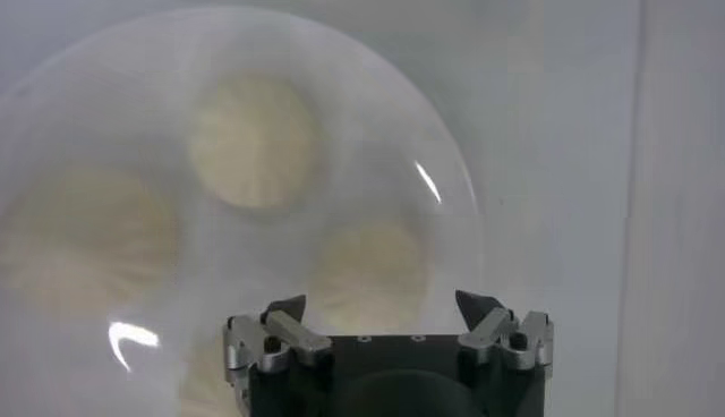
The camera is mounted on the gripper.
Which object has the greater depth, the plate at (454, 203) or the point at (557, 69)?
the point at (557, 69)

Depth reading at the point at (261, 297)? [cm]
24.1 cm

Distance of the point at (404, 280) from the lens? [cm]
27.3 cm

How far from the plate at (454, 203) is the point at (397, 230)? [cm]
4.7 cm

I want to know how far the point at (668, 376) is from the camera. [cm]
36.3 cm

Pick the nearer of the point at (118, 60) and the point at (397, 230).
the point at (118, 60)

